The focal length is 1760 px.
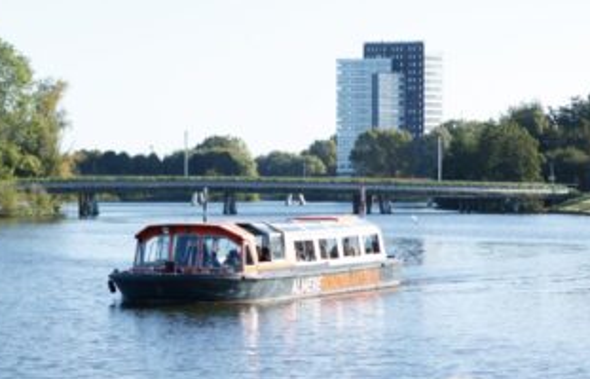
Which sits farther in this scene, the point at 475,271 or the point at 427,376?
the point at 475,271

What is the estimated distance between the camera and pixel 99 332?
44611 millimetres

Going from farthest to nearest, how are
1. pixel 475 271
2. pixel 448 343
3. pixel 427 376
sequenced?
pixel 475 271
pixel 448 343
pixel 427 376

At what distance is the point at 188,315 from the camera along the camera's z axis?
162 ft

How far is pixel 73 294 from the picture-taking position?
188ft

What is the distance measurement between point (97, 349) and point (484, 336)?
34.5 ft

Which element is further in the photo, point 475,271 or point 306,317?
point 475,271

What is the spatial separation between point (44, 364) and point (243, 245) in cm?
1583

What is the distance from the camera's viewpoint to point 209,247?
5217cm

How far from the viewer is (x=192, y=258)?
52.1 m

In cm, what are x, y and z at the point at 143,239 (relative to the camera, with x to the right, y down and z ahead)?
(-456, 151, 5281)

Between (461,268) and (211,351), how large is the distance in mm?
35450

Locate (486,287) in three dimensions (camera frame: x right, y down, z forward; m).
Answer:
(6.83, 3.49, 63.30)

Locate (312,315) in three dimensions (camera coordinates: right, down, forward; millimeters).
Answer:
(491, 3614, 50481)

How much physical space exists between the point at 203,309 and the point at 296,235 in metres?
6.62

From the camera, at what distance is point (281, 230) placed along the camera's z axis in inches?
2194

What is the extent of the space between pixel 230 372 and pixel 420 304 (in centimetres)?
1974

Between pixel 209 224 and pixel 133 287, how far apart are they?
125 inches

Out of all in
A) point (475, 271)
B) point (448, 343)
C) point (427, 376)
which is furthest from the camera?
point (475, 271)

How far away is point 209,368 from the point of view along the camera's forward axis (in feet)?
122

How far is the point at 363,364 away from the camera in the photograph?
38.0m

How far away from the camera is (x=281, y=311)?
5112cm

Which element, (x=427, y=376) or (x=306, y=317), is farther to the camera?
(x=306, y=317)
